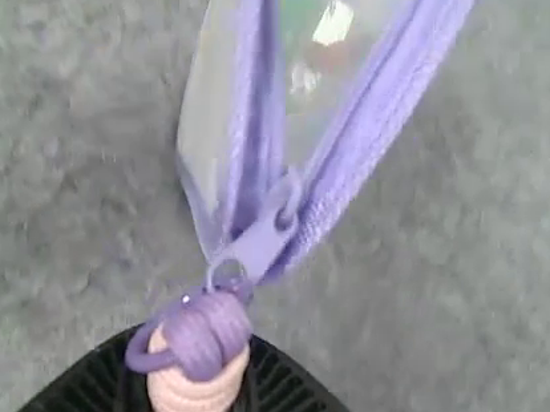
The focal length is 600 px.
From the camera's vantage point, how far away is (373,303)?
32.0 centimetres

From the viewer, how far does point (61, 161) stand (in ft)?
0.937

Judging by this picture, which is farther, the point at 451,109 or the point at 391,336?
the point at 451,109

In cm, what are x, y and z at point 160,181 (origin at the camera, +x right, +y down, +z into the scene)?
(-5.8, -1.2, 29.8)

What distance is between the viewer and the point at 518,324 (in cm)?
34.3

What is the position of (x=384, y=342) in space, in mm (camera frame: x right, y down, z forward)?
(58, 72, 318)

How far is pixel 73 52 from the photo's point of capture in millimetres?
298

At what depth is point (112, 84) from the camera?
301mm

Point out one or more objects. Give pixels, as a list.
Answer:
- slider (255,237)

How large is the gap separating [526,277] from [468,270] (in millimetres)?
37

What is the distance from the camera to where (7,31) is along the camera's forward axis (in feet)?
0.953

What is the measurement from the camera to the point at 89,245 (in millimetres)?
282

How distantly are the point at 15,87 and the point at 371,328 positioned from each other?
0.710ft

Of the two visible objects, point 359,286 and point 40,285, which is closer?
point 40,285

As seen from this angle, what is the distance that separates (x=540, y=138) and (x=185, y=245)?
22.3 centimetres

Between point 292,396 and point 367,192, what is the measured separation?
0.769 feet

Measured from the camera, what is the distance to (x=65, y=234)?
0.280m

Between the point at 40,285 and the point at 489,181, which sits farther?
the point at 489,181
